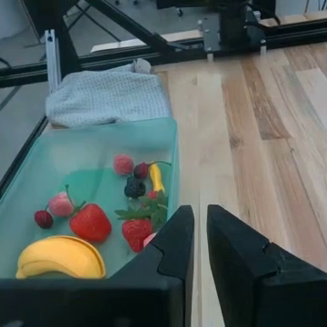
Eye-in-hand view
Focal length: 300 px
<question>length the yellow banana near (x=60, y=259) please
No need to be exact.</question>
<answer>8 cm</answer>
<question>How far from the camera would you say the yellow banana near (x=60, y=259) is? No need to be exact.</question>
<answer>29 cm</answer>
